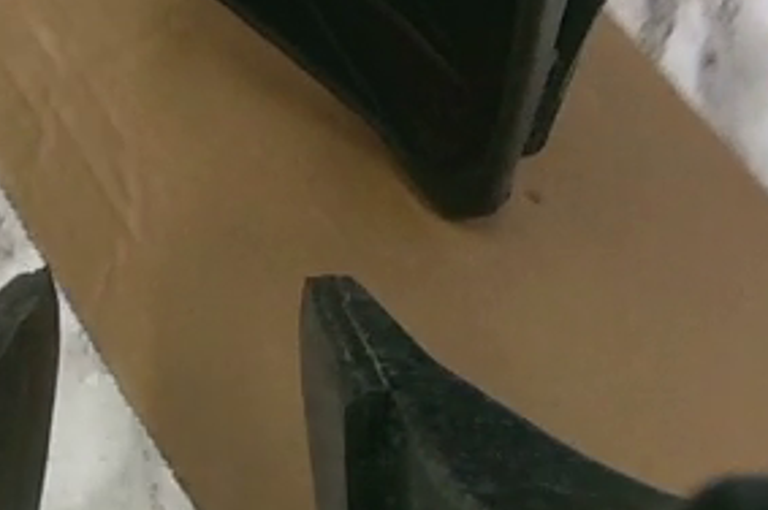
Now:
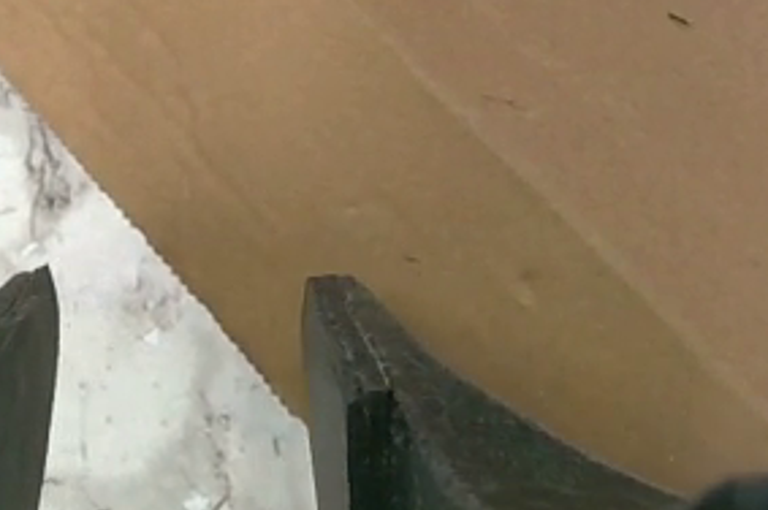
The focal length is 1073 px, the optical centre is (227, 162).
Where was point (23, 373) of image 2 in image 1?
on the gripper
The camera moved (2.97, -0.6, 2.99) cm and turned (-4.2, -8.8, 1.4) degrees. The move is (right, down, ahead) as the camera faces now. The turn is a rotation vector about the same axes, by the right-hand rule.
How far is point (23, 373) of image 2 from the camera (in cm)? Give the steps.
Match in image 1: it moves with the camera, so can't triangulate
Depth by eye ≈ 11.9 cm
